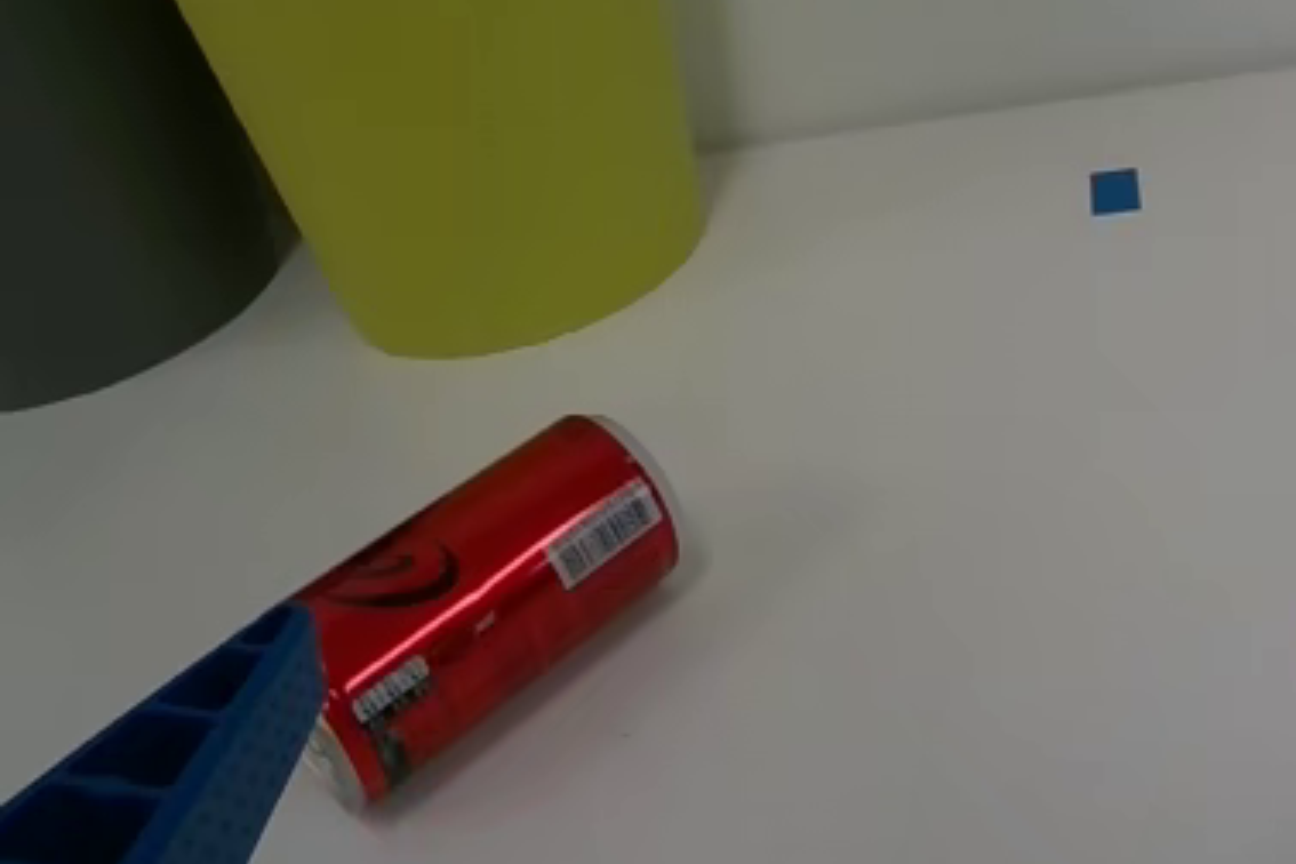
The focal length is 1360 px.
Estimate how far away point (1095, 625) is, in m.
0.33
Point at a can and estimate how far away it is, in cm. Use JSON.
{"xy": [409, 642], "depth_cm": 31.3}
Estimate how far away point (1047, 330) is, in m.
0.46
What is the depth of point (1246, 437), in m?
0.39
